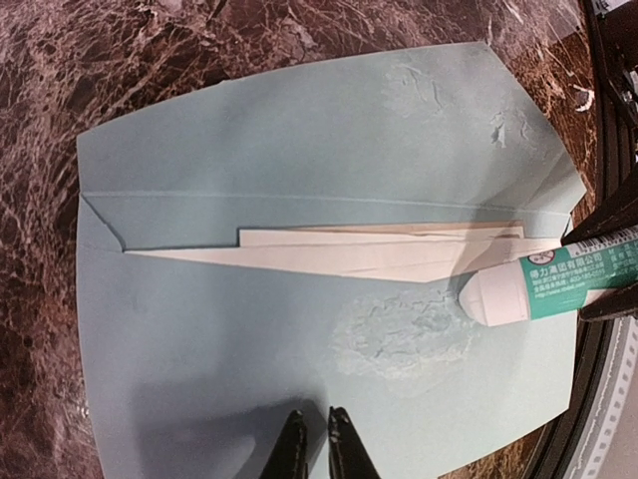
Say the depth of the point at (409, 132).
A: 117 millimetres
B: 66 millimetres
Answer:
A: 117 millimetres
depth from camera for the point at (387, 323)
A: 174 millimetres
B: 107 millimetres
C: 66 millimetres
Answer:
B: 107 millimetres
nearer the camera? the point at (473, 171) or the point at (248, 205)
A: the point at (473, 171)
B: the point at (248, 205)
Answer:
B: the point at (248, 205)
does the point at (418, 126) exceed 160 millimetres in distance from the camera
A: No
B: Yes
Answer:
A: No
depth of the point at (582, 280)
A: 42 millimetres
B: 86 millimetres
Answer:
B: 86 millimetres
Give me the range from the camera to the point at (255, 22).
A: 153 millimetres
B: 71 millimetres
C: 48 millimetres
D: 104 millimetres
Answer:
D: 104 millimetres
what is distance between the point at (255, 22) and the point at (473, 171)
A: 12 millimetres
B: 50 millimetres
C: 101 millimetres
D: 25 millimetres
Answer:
C: 101 millimetres
